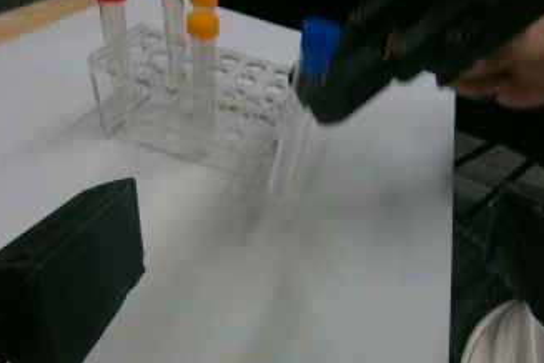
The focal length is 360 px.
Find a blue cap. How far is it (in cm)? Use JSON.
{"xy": [320, 27], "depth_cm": 15.2}
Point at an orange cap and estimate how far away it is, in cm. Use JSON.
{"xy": [202, 20], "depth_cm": 22.8}
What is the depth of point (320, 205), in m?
0.296
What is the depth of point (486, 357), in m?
0.278
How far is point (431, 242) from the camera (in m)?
0.286
